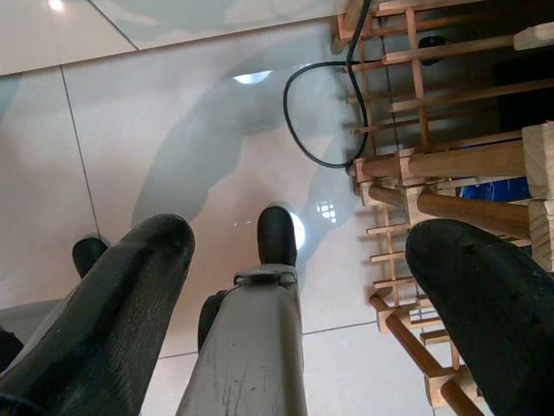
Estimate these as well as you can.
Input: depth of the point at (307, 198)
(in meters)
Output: Depth: 0.650 meters.
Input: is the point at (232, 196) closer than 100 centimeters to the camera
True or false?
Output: true
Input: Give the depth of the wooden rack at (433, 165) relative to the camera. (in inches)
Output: 12.3 inches or so.
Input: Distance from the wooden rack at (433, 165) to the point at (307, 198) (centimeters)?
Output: Somewhere around 34.9 centimeters.
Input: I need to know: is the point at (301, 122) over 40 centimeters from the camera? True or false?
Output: true
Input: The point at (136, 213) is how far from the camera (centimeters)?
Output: About 65.9 centimeters from the camera.
